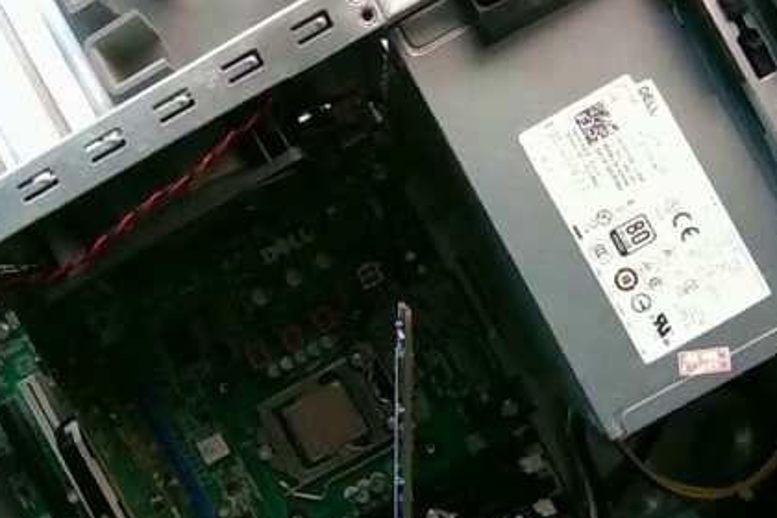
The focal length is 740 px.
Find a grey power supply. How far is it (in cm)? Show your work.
Pixel: (602, 191)
Edges: (543, 16), (718, 382)
Apparent size = √((718 - 543)² + (382 - 16)²) = 406 px
Physical size ≈ 11.9 cm
Distance from the camera = focal length · physical size / apparent size = 740 · 11.9 / 406 = 21.7 cm
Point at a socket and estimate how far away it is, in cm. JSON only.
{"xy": [320, 428], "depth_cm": 35.5}
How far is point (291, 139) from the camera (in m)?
0.227
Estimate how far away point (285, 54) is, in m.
0.203
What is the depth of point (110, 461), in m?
0.297
